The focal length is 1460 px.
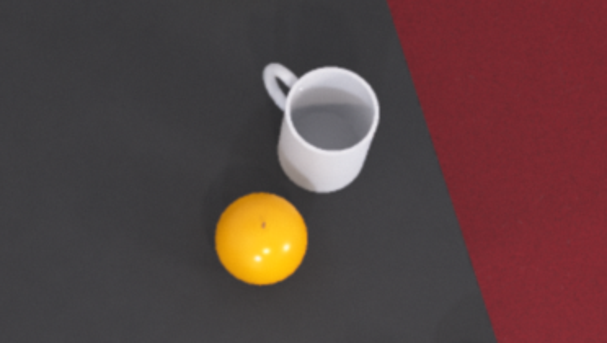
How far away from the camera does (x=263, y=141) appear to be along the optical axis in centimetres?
128.6

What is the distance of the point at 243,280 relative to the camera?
1210 mm

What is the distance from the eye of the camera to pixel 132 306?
1229mm

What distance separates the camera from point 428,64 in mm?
2324

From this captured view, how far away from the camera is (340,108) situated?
1278mm
